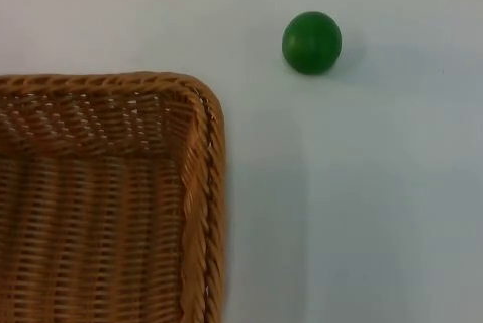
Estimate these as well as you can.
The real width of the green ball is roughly 4.2 cm.
